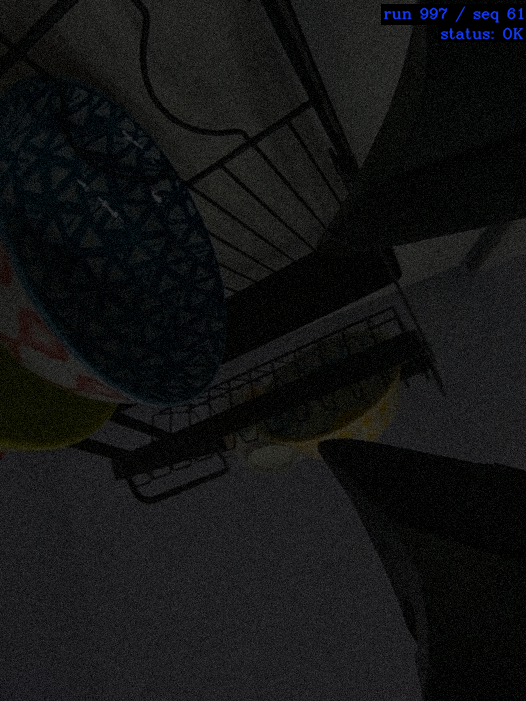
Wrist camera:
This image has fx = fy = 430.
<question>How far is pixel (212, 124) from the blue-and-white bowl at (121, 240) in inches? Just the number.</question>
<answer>2.7</answer>
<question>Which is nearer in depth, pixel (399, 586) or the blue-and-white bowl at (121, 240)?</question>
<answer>pixel (399, 586)</answer>
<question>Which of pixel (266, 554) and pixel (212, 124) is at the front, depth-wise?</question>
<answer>pixel (212, 124)</answer>
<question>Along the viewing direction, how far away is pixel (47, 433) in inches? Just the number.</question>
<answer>6.6</answer>
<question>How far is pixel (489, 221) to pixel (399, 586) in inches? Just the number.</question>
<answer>3.8</answer>
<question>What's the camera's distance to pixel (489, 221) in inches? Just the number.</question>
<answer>4.8</answer>
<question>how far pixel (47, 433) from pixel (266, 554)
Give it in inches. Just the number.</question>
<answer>21.5</answer>
